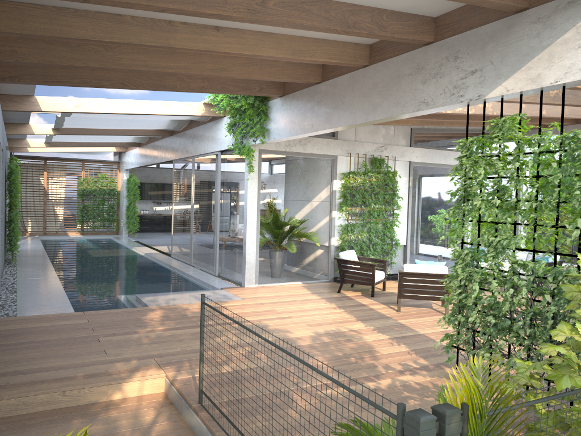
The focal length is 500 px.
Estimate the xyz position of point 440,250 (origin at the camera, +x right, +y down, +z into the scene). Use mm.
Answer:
(3591, 784, 12086)

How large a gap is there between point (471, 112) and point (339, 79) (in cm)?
352

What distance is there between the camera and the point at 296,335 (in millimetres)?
6346

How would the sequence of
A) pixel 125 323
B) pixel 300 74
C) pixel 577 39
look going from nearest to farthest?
pixel 577 39, pixel 125 323, pixel 300 74

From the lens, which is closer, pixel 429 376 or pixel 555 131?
pixel 429 376

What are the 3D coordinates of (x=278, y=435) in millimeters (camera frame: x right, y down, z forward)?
(-88, 1574, 3649)

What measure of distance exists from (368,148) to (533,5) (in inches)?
259

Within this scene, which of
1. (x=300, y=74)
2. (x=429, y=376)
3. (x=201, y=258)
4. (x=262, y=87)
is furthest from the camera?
(x=201, y=258)

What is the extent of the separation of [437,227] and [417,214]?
0.69 m

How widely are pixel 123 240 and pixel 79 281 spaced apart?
351 inches

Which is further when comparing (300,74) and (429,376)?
(300,74)

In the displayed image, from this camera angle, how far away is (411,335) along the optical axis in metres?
6.51

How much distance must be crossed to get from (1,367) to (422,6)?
5.41 metres

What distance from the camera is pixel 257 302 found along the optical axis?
8233mm

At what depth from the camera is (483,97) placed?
473 cm

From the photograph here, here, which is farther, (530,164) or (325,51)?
(325,51)

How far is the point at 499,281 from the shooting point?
15.1ft

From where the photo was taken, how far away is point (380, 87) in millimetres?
6074

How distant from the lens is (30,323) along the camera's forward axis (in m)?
6.53

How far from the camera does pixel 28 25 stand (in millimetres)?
4508

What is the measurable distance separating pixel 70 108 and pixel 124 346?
5.39 metres

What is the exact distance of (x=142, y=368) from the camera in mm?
4975

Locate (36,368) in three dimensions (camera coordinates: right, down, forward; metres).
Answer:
(-2.46, 1.46, 4.87)
